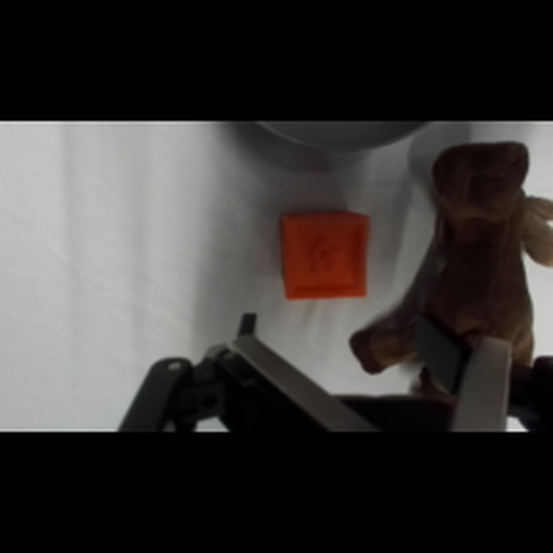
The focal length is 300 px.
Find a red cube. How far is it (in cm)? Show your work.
Location: (324, 255)
Edge pixels: (283, 256), (367, 253)
Apparent span = sqrt((367 - 283)^2 + (256 - 253)^2) = 84 px
Real span ≈ 5.5 cm
Depth = focal length * real span / apparent span = 300 * 5.5 / 84 = 19.6 cm
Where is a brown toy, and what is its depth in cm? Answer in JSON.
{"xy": [475, 248], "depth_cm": 20.5}
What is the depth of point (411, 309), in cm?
26.3
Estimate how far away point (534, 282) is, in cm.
25.8
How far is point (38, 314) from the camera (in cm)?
25.4
